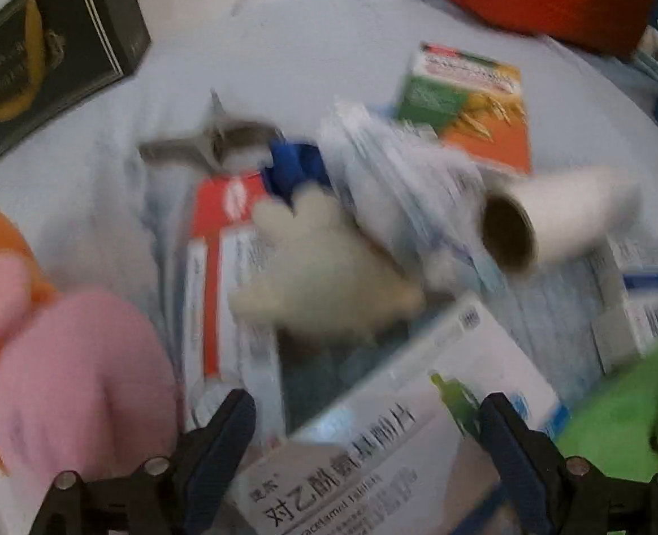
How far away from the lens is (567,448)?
0.378 ft

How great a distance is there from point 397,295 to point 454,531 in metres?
0.102

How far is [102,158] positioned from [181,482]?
29.6 centimetres

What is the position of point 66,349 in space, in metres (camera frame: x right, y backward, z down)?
(-0.099, -0.100, 0.027)

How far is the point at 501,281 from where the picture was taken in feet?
0.521

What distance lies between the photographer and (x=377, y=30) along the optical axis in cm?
32.4

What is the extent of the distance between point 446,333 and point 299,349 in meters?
0.066

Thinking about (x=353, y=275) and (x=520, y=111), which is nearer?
(x=353, y=275)

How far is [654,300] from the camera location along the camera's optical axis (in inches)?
5.17

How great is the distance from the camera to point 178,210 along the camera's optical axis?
0.690ft

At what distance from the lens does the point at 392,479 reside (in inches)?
4.42

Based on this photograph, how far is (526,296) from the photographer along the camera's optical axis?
167 mm

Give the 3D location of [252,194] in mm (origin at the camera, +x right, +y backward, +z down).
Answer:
(-42, -184, -40)

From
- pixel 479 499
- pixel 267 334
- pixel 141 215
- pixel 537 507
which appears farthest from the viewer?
pixel 141 215

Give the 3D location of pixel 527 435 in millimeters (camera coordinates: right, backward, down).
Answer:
(52, -72, 43)

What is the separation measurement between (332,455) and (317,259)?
0.247 feet

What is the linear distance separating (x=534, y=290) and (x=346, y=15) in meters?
0.388

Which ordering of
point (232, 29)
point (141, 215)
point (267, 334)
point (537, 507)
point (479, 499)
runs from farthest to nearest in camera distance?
1. point (232, 29)
2. point (141, 215)
3. point (267, 334)
4. point (479, 499)
5. point (537, 507)

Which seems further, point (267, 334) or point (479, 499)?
point (267, 334)

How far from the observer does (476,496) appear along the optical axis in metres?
0.108

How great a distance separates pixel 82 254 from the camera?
0.671 ft

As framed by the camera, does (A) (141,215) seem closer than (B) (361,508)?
No
